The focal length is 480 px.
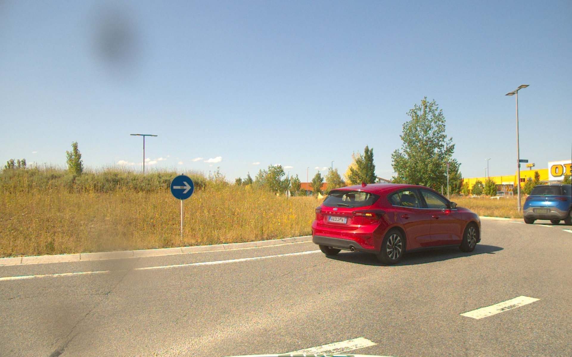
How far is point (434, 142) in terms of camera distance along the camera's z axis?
5163 cm

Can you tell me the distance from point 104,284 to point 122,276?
0.69 m

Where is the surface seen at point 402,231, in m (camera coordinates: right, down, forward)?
(2.09, 1.00, 8.99)

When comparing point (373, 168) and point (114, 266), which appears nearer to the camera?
point (114, 266)

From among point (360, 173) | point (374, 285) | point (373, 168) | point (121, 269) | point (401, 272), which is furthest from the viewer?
point (360, 173)

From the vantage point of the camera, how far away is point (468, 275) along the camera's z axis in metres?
7.72

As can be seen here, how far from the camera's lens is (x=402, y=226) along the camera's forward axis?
8.95 meters

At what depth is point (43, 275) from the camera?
310 inches

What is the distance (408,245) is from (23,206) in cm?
1011

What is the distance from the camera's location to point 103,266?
8.63m

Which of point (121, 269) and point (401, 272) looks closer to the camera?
point (401, 272)

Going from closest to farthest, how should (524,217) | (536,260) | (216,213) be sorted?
(536,260), (216,213), (524,217)

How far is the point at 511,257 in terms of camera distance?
31.7 feet

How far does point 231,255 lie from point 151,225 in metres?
4.24

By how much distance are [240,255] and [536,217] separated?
1499 centimetres

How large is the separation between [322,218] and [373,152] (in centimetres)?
5096

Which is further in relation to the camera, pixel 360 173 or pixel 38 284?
pixel 360 173

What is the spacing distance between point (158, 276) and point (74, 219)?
6.56 m

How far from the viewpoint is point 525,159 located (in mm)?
27571

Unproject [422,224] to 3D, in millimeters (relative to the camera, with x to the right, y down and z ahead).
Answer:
(2568, 910, 9374)

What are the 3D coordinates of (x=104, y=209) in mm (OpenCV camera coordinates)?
(-5204, 915, 13436)

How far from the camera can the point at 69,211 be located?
43.6 feet

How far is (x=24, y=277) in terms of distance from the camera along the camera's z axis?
25.2 ft
